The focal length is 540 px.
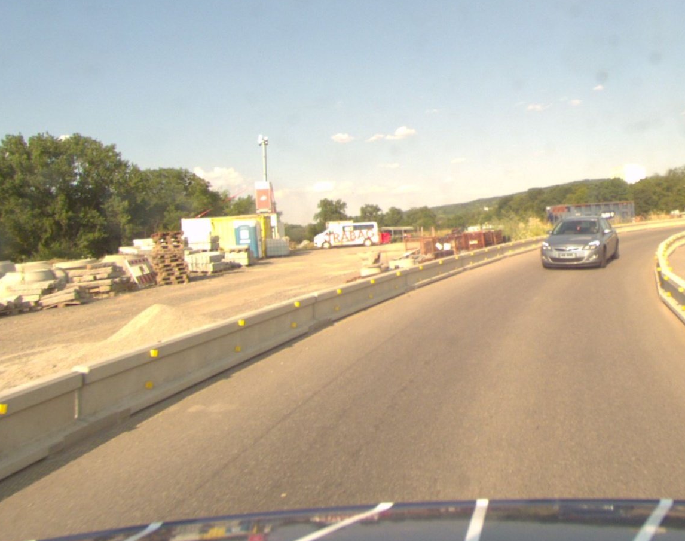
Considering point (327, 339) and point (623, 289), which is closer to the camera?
point (327, 339)

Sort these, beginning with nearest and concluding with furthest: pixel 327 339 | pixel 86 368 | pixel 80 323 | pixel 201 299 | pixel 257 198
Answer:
pixel 86 368
pixel 327 339
pixel 80 323
pixel 201 299
pixel 257 198

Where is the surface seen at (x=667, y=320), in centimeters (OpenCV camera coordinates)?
(495, 81, 745)

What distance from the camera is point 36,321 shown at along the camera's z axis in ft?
45.7

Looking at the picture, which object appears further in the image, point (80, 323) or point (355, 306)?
point (80, 323)

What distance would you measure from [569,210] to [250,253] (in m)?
20.5

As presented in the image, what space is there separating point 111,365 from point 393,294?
5.60 meters

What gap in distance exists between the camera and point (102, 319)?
43.7 ft

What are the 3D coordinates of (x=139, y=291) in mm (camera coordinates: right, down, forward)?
(-5950, 565, 19366)

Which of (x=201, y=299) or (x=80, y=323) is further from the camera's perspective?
(x=201, y=299)

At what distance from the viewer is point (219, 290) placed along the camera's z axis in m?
17.2

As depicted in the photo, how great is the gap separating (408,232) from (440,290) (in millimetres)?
41029

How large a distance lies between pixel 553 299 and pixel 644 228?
2684 centimetres

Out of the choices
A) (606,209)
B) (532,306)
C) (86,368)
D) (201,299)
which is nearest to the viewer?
(86,368)

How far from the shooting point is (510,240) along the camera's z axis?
2155cm

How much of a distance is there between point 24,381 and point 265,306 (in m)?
6.32

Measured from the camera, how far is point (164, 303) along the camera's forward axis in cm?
1510

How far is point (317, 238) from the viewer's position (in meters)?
46.0

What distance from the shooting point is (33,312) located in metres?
14.9

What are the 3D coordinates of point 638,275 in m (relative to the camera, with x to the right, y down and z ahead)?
(7.45, 0.20, 12.46)

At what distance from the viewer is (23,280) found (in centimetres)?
1745

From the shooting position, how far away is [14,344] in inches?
443

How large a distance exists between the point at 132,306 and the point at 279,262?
597 inches
